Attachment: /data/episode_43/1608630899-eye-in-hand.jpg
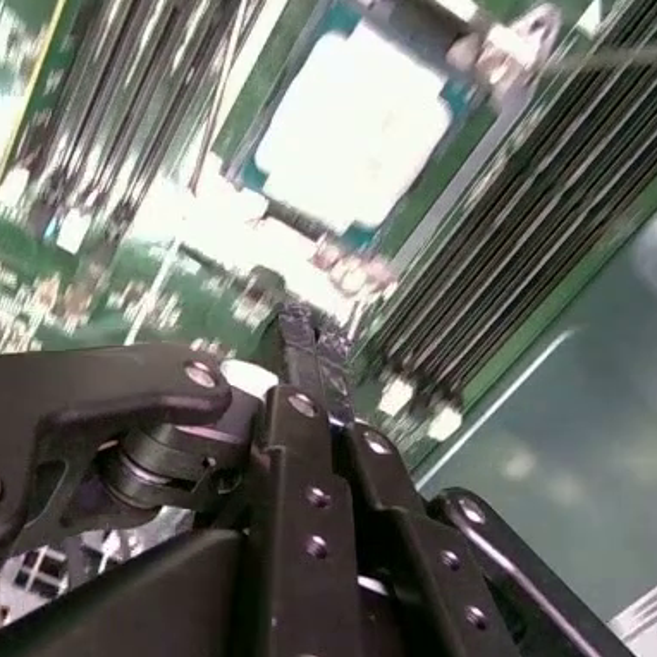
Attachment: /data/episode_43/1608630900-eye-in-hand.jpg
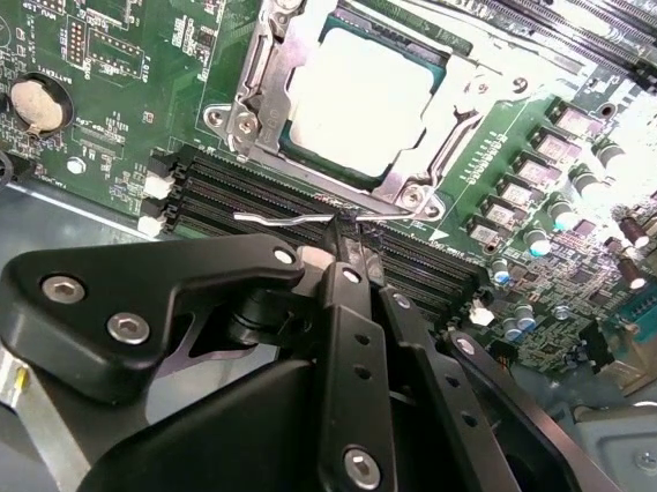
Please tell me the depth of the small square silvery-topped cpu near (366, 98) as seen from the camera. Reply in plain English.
That's 15.6 cm.

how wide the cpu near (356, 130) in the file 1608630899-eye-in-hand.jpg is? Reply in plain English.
It measures about 4.2 cm.

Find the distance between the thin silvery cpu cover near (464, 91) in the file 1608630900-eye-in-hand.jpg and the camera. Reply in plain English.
15.3 cm, roughly.

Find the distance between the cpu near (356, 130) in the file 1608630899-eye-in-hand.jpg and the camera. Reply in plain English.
Close to 18.8 cm.

